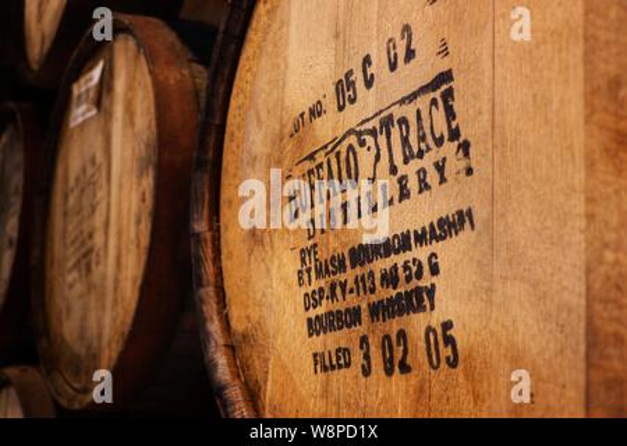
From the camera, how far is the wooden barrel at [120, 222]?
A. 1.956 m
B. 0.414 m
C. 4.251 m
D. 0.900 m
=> A
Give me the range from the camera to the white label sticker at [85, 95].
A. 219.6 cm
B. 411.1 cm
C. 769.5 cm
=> A
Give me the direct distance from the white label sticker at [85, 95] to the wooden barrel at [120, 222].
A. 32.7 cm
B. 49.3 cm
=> A
